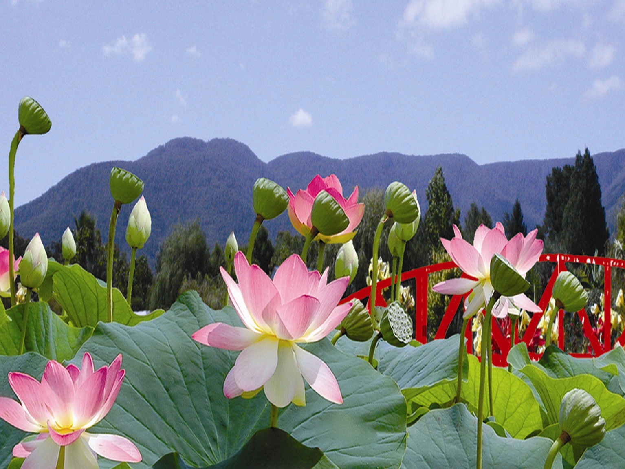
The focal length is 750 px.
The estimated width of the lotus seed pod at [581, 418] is 9.0 cm.
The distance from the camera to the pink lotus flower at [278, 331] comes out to 102.5 cm.
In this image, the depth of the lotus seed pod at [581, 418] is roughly 111.8 cm.
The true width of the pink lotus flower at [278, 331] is 20.0 cm.
